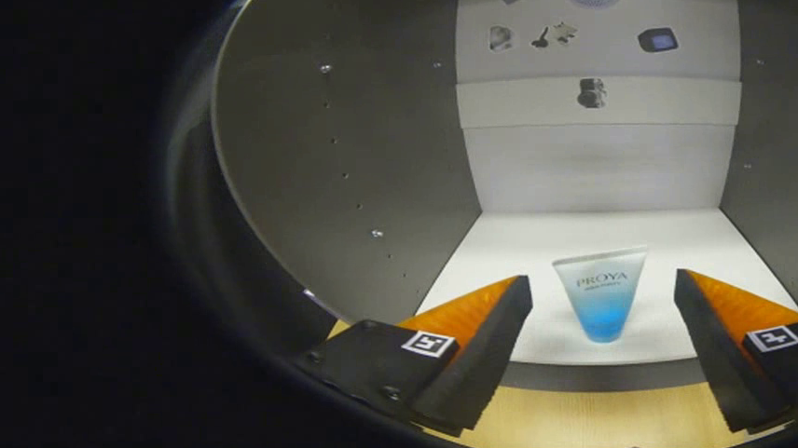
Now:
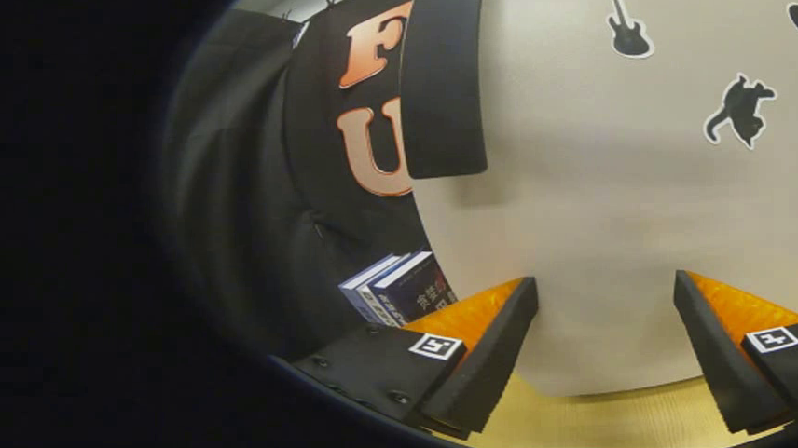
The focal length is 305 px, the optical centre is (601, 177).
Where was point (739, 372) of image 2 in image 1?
on the gripper
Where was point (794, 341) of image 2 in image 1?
on the gripper
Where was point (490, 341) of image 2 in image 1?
on the gripper
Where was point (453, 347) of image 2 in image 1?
on the gripper
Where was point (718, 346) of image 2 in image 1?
on the gripper
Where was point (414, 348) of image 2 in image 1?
on the gripper
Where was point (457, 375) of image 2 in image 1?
on the gripper
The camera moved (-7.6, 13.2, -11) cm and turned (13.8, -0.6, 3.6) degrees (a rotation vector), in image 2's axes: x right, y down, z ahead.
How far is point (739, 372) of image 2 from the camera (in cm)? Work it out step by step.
Match in image 1: it moves with the camera, so can't triangulate
Estimated depth ≈ 6.3 cm
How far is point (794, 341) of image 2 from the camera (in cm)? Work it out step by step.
Match in image 1: it moves with the camera, so can't triangulate
Estimated depth ≈ 6.6 cm
